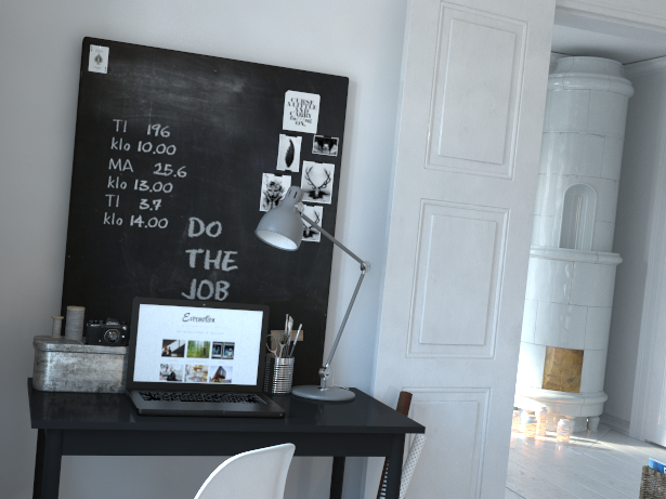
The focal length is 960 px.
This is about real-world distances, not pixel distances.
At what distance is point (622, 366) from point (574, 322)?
0.77 m

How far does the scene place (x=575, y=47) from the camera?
22.9 feet

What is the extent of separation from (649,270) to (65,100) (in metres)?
4.91

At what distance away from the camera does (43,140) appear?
10.9 feet

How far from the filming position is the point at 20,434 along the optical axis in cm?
335

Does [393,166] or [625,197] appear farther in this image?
[625,197]

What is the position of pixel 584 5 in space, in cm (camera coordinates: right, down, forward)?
(103, -100, 391)

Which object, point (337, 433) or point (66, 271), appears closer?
point (337, 433)

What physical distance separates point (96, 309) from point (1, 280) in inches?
12.8

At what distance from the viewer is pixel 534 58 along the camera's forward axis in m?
3.79

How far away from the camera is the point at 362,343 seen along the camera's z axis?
3.72 meters

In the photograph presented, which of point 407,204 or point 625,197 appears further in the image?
point 625,197

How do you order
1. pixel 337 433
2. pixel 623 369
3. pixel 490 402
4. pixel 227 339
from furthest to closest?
pixel 623 369, pixel 490 402, pixel 227 339, pixel 337 433

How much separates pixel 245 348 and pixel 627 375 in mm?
4790

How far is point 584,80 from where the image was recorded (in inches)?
268

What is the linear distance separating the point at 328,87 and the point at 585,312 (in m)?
3.88

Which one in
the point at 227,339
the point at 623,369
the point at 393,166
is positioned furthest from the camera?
the point at 623,369

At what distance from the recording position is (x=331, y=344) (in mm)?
3685

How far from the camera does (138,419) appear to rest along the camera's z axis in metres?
2.73

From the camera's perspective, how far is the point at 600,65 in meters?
6.90

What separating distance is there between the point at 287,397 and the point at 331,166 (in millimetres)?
888

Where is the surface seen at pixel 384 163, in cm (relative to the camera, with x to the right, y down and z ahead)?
(20, -33, 371)

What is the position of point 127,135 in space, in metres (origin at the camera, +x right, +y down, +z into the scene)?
(-0.71, -0.39, 3.35)
